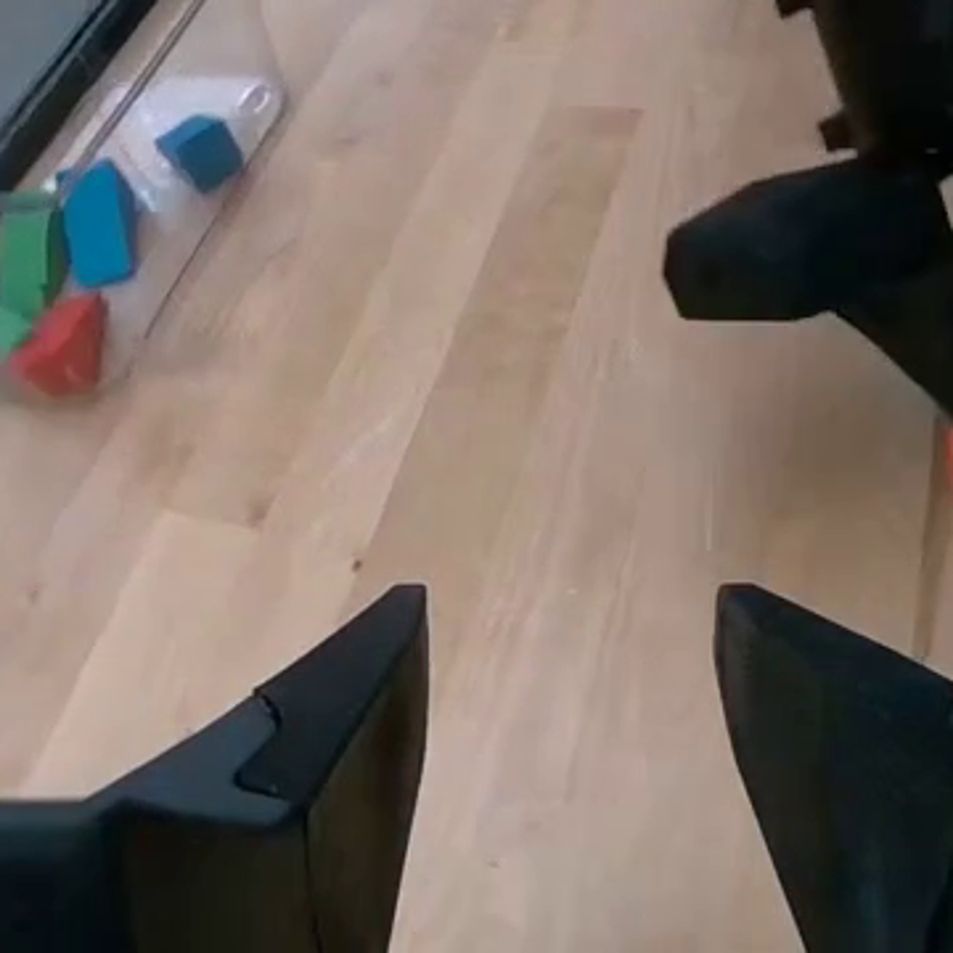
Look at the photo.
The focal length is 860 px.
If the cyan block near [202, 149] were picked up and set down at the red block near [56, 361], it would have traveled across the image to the left.
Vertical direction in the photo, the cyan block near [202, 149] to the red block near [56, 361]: down.
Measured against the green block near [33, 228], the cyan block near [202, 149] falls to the right in the image.
